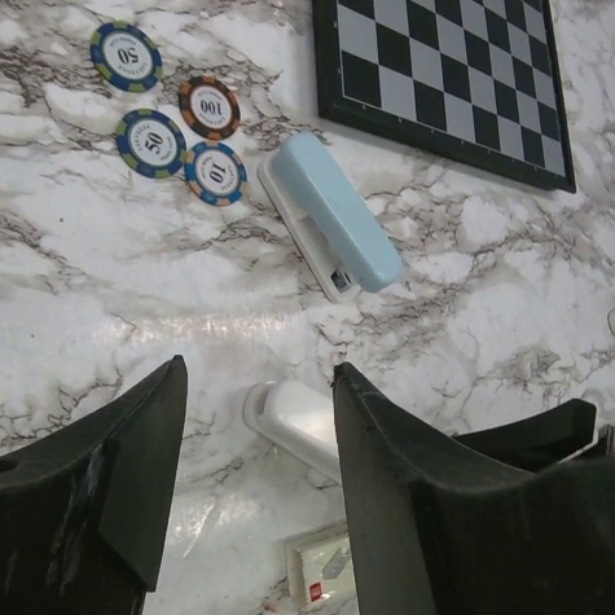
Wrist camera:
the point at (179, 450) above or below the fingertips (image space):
Below.
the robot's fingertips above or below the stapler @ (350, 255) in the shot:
Below.
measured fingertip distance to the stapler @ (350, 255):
6 in.
